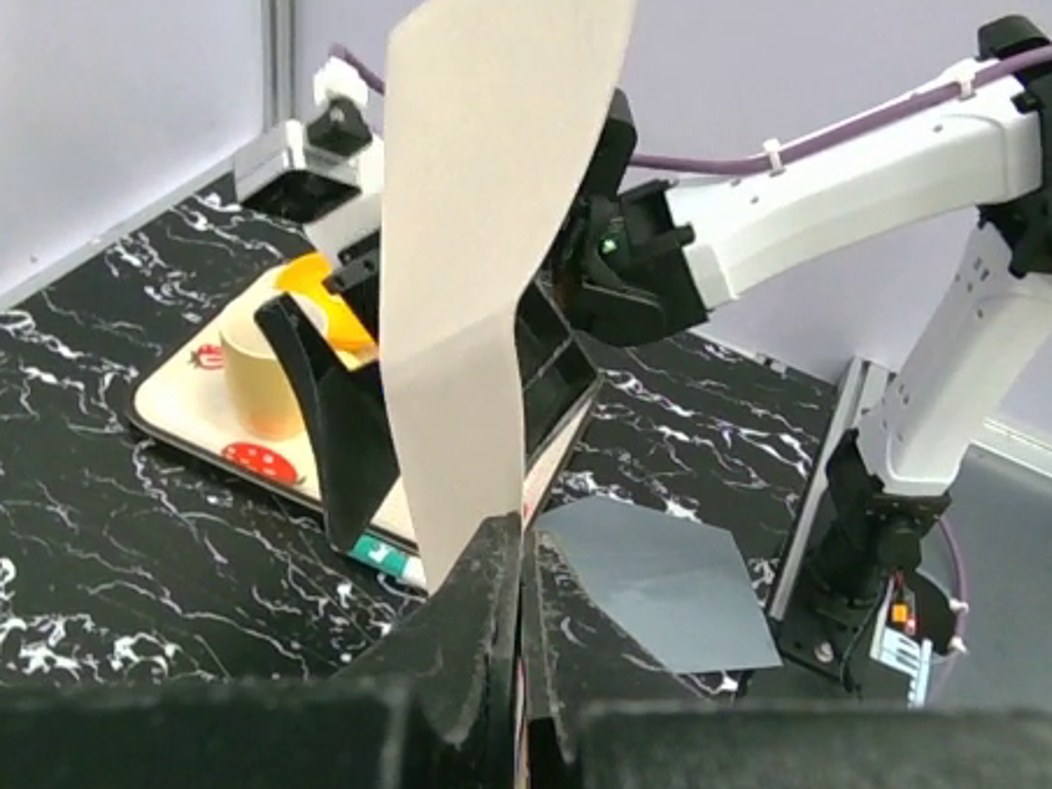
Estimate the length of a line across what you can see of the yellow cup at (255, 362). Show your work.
Real size: about 11.5 cm
Opposite edges: (242, 299), (272, 438)
Apparent size = sqrt((272 - 242)^2 + (438 - 299)^2) = 142 px
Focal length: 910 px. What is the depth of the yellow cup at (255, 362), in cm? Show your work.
Depth = focal length * real size / apparent size = 910 * 11.5 / 142 = 73.7 cm
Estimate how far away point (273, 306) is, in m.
0.419
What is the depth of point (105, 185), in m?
0.901
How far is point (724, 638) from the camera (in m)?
0.699
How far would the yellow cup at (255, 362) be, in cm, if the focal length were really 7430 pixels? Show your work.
Depth = focal length * real size / apparent size = 7430 * 11.5 / 142 = 601.7 cm
